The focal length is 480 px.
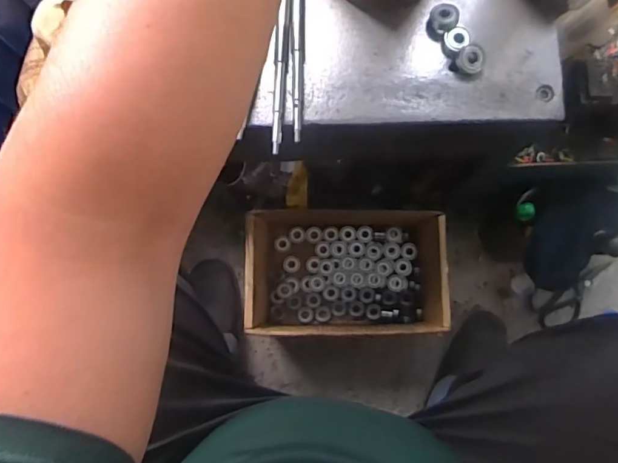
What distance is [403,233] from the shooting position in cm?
86.4

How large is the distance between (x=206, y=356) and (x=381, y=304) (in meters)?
0.398

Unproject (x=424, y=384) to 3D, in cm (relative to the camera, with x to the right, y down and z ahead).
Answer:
(21.2, 28.0, 85.7)

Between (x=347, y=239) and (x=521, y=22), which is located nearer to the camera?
(x=521, y=22)

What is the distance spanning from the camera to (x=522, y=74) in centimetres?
51.1

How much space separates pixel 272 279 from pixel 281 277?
0.017 m

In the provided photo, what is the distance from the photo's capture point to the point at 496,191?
75.9 cm

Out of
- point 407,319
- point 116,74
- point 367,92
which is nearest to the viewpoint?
point 116,74

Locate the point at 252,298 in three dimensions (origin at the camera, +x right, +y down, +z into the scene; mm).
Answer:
(-82, 99, 712)

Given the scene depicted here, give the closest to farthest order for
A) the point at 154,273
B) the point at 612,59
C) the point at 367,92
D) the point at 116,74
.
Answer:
the point at 116,74 → the point at 154,273 → the point at 367,92 → the point at 612,59

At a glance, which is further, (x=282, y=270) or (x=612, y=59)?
(x=282, y=270)

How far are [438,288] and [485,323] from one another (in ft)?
0.664

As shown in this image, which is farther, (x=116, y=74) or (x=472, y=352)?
(x=472, y=352)

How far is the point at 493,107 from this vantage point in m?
0.504

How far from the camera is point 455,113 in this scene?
0.505 meters

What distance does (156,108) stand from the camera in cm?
20.3

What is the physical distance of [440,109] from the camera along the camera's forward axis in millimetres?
507

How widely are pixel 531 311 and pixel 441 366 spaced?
0.684 ft

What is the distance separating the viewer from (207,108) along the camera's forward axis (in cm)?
22.6

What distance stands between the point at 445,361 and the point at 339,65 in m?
0.586

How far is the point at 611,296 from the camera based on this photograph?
34.71 inches

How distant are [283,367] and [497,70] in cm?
61.6

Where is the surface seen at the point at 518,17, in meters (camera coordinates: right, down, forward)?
(0.233, -0.238, 0.515)
